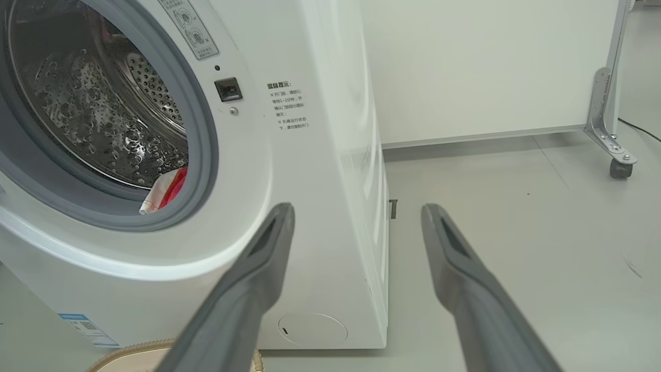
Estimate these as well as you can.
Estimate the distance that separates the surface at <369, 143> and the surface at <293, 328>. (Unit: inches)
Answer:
around 12.0 in
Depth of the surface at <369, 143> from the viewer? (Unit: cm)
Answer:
around 51.3 cm
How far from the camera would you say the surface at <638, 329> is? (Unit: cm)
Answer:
around 45.4 cm
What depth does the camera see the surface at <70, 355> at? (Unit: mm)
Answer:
around 649 mm
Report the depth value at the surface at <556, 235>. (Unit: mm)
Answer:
around 635 mm
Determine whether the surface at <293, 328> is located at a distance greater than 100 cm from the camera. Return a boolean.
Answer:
false
